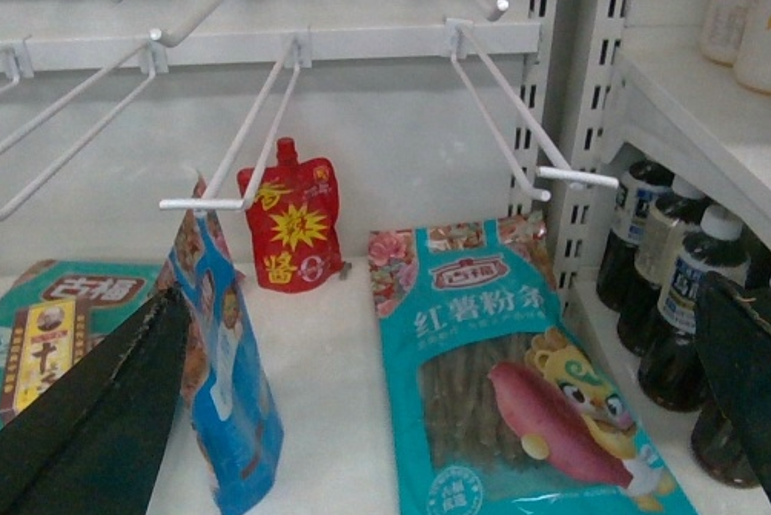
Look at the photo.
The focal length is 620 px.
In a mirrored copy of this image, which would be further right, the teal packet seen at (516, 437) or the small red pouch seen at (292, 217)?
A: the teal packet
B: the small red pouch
B
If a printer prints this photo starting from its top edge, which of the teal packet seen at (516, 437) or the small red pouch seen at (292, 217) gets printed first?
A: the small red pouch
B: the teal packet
A
